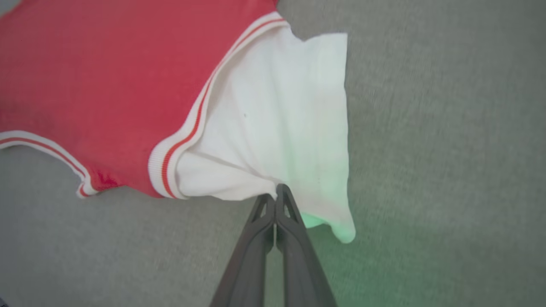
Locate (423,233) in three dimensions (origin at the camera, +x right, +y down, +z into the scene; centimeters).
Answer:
(8.6, 4.6, 11.7)

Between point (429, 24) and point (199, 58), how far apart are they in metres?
0.180

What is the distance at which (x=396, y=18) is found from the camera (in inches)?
6.24

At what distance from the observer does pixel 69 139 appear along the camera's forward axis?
0.553 feet

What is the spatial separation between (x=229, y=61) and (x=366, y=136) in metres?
0.110

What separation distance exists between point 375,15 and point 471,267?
182mm

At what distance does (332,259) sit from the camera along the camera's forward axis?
121mm

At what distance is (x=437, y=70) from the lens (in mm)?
142

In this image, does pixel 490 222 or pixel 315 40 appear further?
pixel 315 40

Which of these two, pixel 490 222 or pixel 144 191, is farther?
pixel 144 191

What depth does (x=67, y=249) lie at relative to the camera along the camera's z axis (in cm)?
15.2

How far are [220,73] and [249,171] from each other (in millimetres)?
76

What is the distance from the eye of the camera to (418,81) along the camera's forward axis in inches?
5.56

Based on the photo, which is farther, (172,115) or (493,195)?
(172,115)

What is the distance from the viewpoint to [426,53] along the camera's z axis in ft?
0.481

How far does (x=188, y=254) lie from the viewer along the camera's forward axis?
137 millimetres

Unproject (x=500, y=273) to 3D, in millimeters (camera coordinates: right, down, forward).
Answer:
(127, 67, 108)

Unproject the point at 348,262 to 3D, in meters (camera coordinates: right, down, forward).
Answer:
(0.044, 0.063, 0.119)

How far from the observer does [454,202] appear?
119mm

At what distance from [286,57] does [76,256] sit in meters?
0.213

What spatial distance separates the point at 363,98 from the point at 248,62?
0.281 feet
